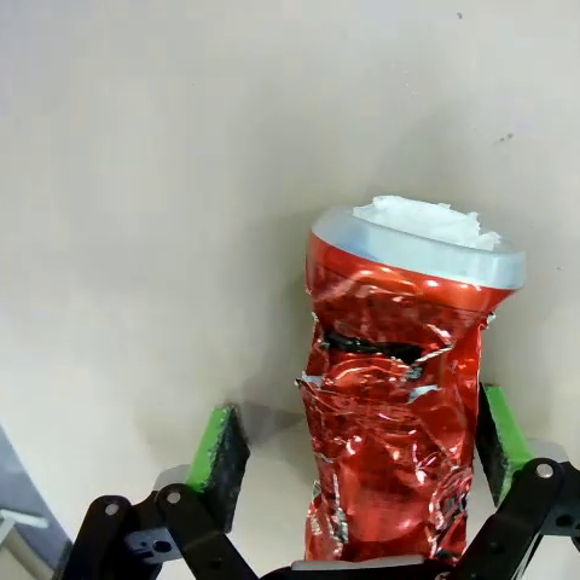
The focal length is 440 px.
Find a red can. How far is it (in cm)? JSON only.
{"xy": [396, 400], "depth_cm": 9.3}
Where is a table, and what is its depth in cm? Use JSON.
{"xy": [135, 181], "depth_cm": 12.1}
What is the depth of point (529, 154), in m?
0.115
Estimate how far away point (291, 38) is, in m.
0.106
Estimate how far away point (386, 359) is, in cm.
9.0
